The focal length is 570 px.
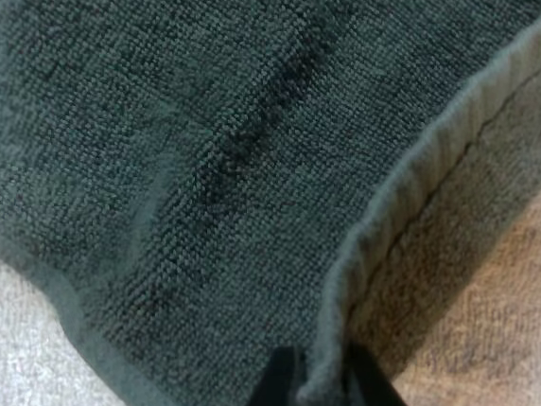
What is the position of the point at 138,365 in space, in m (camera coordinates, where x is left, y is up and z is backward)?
(0.035, -0.043, -0.153)

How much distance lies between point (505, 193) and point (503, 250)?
0.015 meters

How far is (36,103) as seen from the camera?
15.4 centimetres

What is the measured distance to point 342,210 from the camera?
14.7cm

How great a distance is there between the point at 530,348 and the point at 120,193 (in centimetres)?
11.3

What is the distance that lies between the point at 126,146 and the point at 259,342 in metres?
0.063

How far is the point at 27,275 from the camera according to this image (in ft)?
0.525

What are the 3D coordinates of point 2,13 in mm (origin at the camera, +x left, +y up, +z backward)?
(78, 55, -173)

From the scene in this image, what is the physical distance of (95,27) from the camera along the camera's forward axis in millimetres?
171

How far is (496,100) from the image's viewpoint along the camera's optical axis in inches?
5.37

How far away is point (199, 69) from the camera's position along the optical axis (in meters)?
0.153

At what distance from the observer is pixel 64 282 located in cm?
16.0

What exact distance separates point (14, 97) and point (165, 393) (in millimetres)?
89

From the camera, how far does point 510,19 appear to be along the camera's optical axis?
0.142 m

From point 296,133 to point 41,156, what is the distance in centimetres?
6.7

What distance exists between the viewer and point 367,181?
14.8 centimetres

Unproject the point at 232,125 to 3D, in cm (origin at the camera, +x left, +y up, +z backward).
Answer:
(1.0, 2.0, -14.6)

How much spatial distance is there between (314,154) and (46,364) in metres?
0.109
